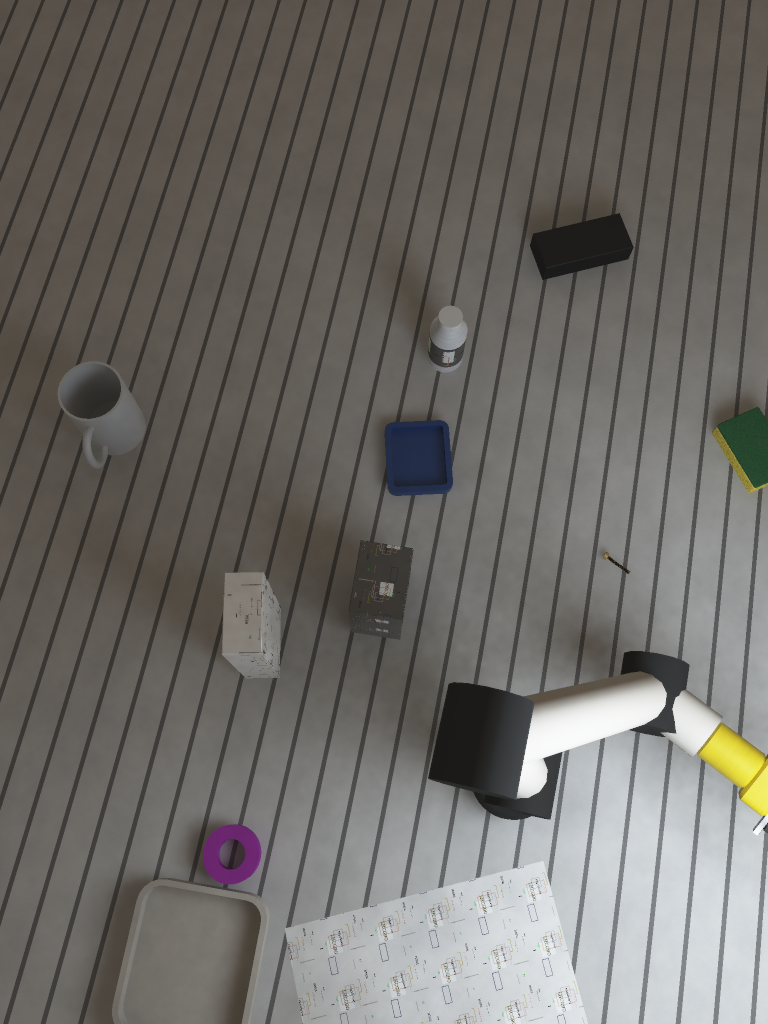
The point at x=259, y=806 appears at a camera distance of 106.3 cm.
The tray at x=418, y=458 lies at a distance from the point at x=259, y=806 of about 46.4 cm.
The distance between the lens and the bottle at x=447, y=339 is 115.4 cm.
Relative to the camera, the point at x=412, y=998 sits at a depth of 100.3 cm.
